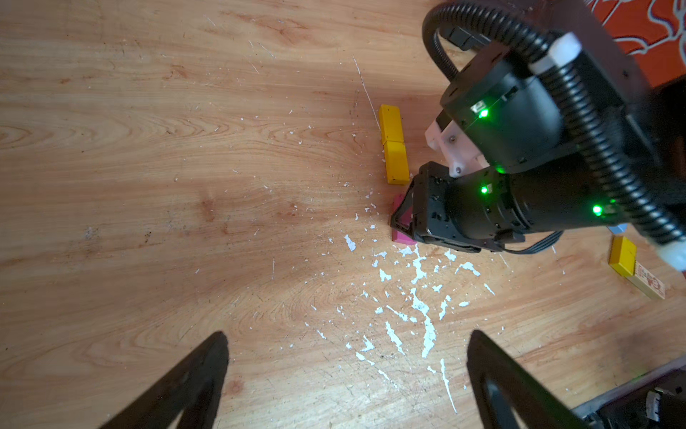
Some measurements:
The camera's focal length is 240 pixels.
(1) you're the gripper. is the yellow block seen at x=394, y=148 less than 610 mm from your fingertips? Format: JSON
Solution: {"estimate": true}
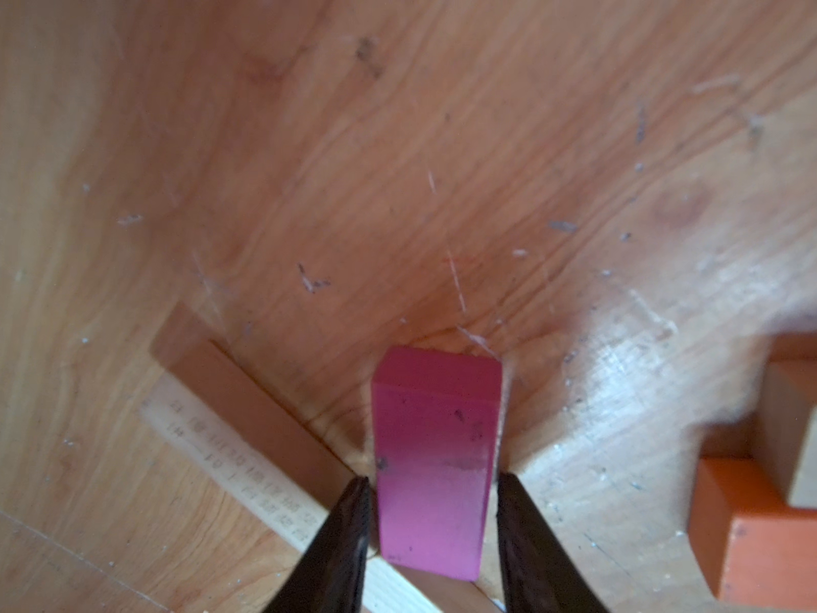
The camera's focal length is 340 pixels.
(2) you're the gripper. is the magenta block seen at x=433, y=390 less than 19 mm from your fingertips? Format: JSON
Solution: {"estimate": false}
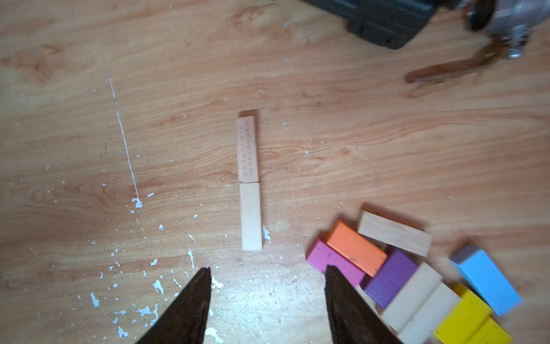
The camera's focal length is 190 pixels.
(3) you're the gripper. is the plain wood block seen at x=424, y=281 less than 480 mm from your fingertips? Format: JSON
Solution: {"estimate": true}
